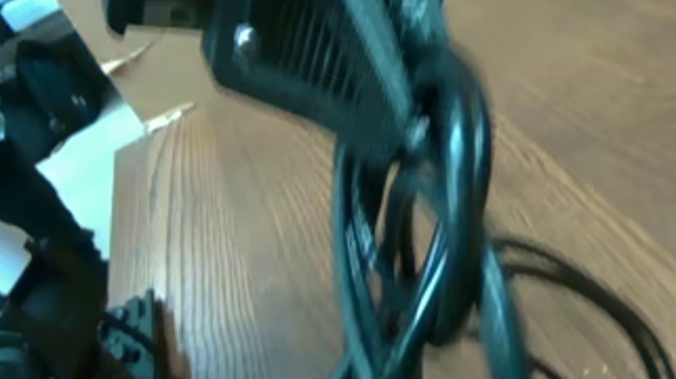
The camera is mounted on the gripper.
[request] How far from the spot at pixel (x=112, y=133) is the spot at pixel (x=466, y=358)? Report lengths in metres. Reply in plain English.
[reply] Measured point to point, the spot at pixel (x=466, y=358) and the spot at pixel (x=112, y=133) are 3.531 metres apart.
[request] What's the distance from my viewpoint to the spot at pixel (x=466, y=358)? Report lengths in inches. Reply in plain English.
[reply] Measured from the camera, the spot at pixel (x=466, y=358) is 17.8 inches away.
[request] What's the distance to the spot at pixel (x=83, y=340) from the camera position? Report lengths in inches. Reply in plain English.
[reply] From the viewpoint of this photo, the spot at pixel (x=83, y=340) is 17.6 inches away.
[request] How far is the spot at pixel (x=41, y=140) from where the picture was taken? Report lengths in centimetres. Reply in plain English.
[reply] The distance from the camera to the spot at pixel (x=41, y=140) is 367.2 centimetres.
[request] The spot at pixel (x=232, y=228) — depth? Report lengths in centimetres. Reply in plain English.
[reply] Seen from the camera, the spot at pixel (x=232, y=228) lies at a depth of 71.2 centimetres.
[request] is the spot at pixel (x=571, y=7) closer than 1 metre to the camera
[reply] yes
